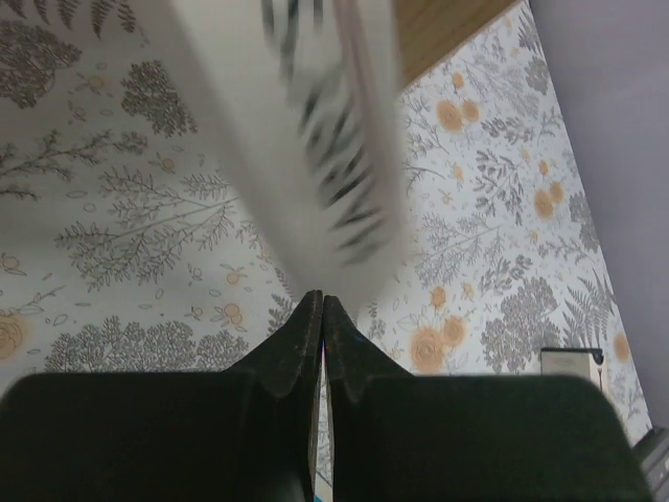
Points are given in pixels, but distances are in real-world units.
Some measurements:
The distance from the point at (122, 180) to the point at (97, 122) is 0.04 m.
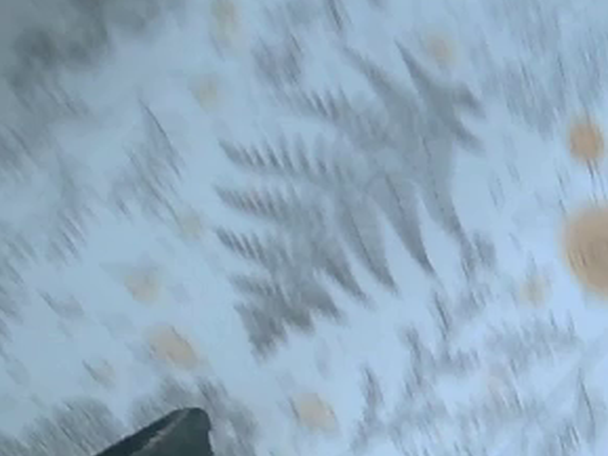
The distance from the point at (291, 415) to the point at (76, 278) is 0.10 m.
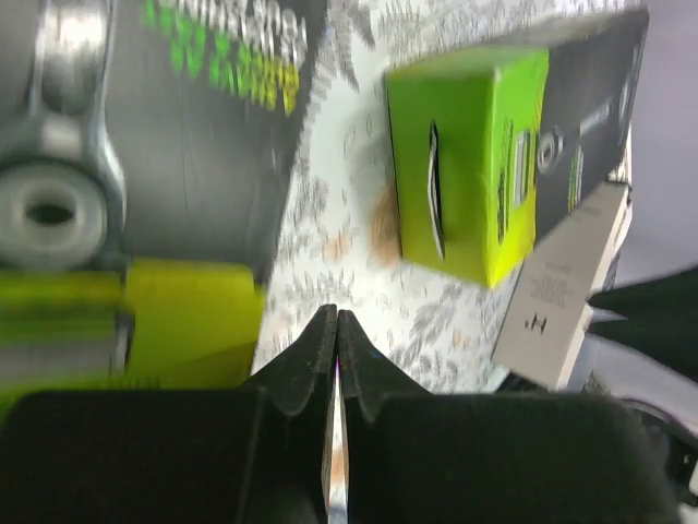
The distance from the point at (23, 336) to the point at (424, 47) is 0.20 m.
